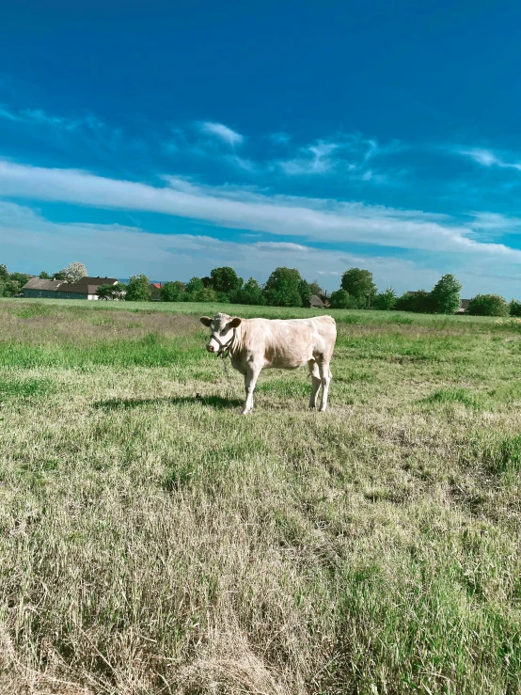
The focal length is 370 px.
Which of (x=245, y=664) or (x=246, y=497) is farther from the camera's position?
(x=246, y=497)

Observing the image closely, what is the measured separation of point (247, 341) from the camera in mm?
7246

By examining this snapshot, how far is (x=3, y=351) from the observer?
1148 centimetres

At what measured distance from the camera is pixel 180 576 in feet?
8.00

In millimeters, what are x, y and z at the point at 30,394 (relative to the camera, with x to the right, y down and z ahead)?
(-4689, 959, 7555)

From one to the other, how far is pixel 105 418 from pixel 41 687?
4823 millimetres

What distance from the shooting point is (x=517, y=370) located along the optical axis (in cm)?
1307

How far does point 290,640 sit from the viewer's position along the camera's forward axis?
2.02m

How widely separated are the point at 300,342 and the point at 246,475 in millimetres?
3754

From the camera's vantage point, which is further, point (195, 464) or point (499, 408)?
point (499, 408)

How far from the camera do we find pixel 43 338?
14.9 meters

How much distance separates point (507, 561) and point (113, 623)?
2.79 m

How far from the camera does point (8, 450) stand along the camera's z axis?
484 cm

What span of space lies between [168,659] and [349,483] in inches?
110

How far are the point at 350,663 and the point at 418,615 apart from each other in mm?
526

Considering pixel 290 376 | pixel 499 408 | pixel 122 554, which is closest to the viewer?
pixel 122 554

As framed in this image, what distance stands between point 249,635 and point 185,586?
19.2 inches

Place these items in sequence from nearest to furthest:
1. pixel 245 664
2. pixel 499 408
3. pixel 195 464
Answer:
pixel 245 664 → pixel 195 464 → pixel 499 408

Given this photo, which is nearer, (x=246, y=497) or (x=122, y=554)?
(x=122, y=554)

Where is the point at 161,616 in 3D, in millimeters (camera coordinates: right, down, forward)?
(-571, 1547, 2131)

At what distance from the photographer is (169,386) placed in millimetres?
9250

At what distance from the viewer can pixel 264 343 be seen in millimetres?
7371

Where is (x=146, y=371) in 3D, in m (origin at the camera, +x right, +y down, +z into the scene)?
(-3.33, 0.71, 10.78)
